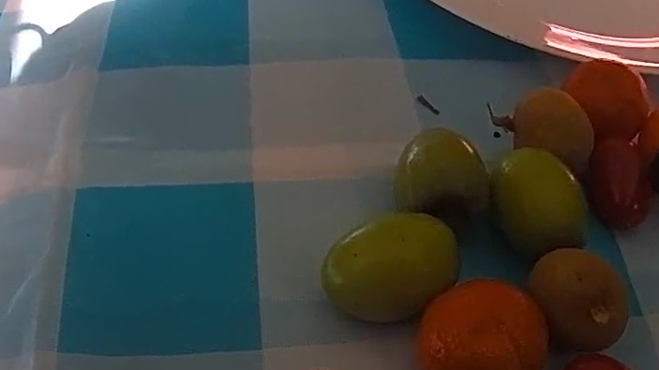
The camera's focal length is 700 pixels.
Q1. To put the blue-and-white checked cloth seen at column 51, row 215 where the orange seen at column 483, row 338 is, should it go right or left in the photo?
A1. right

Q2. As the camera sees it, how much left or right, up or down, and forward or back does the blue-and-white checked cloth seen at column 51, row 215 need to travel to get to the green fruit seen at column 395, row 261? [cm]
A2. 10.2 cm to the right; 1.3 cm down; 2.8 cm back

Q3. From the orange seen at column 483, row 338, is the blue-and-white checked cloth seen at column 51, row 215 down or up in the frame?
A3. up

Q4. Is the green fruit seen at column 395, row 261 over 7 cm wide?
A4. no

